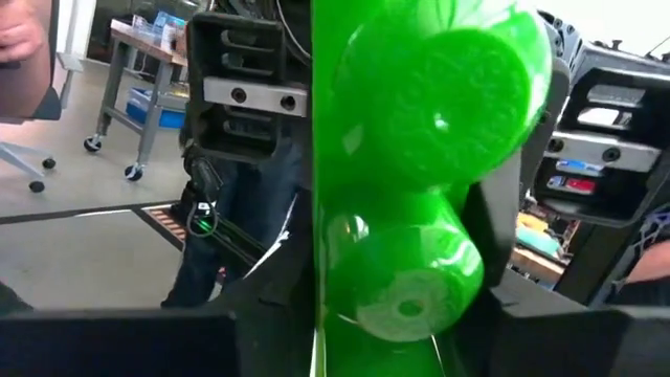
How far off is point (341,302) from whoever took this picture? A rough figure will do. Somewhere near 3 in.
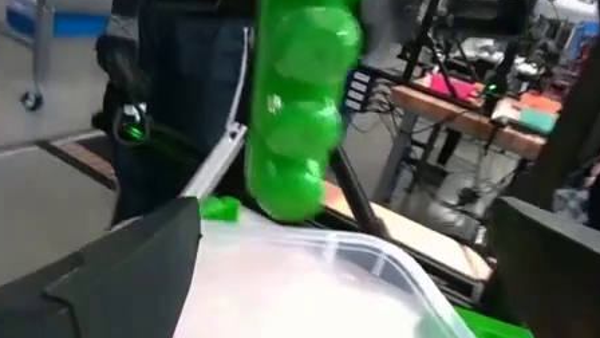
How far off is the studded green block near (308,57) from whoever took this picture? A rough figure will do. Somewhere near 5 in.
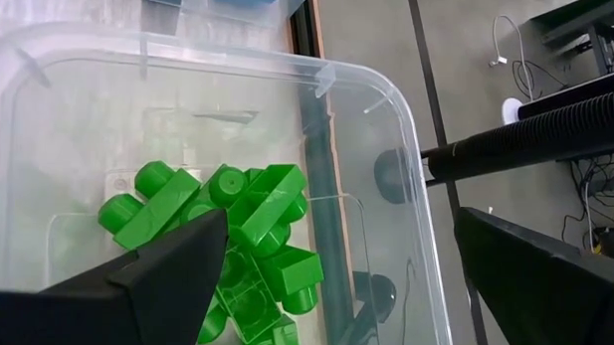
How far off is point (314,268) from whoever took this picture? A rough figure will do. Somewhere near 9 in.
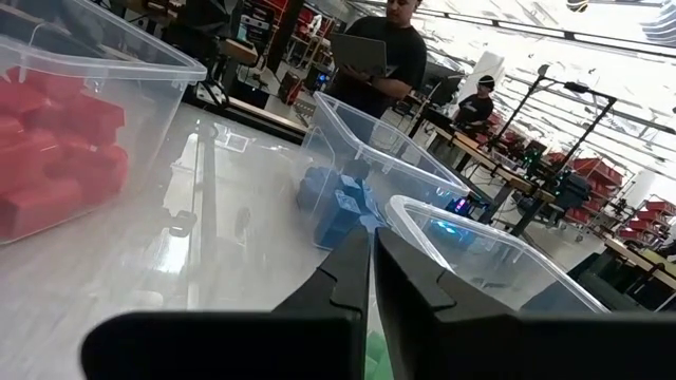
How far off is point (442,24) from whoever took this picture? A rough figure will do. Somewhere near 189 in.
